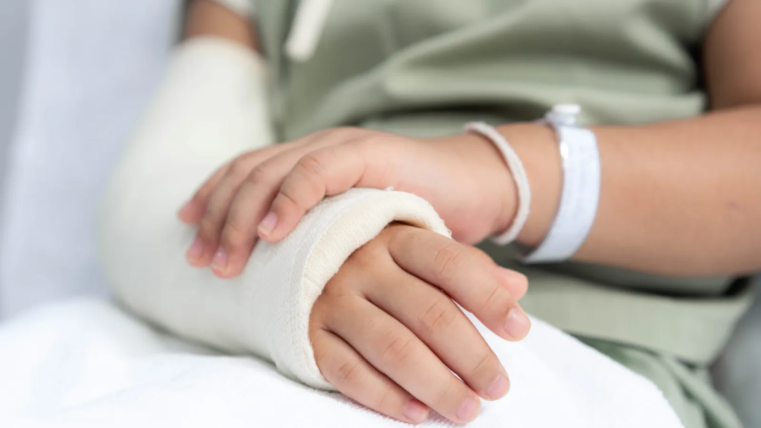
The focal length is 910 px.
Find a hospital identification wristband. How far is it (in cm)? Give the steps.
Pixel: (573, 187)
Edges: (564, 259), (579, 107)
Span in the image = √((579 − 564)² + (259 − 107)²) = 153 px
Physical span ≈ 5.8 cm
Depth = focal length × physical span / span in the image = 910 × 5.8 / 153 = 34.5 cm
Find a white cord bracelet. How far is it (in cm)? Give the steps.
Pixel: (515, 173)
Edges: (492, 126), (520, 231)
Span in the image = √((520 − 492)² + (231 − 126)²) = 109 px
Physical span ≈ 4.0 cm
Depth = focal length × physical span / span in the image = 910 × 4.0 / 109 = 33.4 cm
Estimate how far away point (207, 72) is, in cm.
45.3
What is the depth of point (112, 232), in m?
0.372
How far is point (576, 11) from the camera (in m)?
0.385
